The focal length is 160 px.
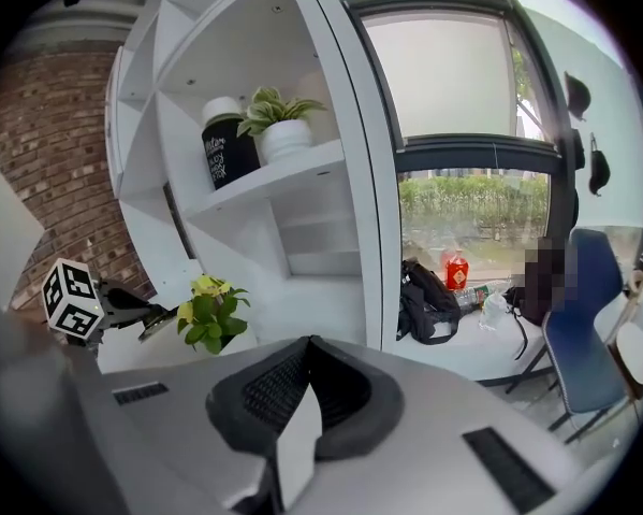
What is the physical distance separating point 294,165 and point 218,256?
23.3cm

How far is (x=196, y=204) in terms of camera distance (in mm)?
175

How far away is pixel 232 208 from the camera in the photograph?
0.911ft

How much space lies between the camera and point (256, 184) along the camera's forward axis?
0.431ft

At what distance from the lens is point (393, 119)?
484 millimetres

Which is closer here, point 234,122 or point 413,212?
point 234,122

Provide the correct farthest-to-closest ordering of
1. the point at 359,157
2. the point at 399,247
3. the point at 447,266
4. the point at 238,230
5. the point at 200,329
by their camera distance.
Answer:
the point at 447,266 > the point at 238,230 > the point at 200,329 > the point at 399,247 > the point at 359,157

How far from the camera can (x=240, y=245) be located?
0.307 m

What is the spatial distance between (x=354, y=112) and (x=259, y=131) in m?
0.128

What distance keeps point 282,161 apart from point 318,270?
13.20 inches

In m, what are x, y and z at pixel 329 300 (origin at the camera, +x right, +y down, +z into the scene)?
(0.016, 0.091, 0.336)

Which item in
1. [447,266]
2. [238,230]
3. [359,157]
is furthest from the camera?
[447,266]

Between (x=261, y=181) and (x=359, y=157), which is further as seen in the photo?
(x=261, y=181)

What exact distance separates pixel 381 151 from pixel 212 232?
0.278 metres

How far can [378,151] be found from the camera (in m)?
0.093

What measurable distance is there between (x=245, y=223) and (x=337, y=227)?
0.256m

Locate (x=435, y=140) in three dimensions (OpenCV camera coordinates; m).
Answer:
(0.438, -0.442, 0.467)

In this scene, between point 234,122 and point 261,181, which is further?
point 234,122

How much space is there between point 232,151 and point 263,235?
208mm

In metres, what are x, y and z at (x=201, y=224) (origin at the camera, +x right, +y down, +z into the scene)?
(-0.198, -0.055, 0.226)

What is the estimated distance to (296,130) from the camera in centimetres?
13.1

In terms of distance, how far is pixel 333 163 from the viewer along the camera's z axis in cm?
10.6

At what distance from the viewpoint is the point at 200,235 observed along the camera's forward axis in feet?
0.746
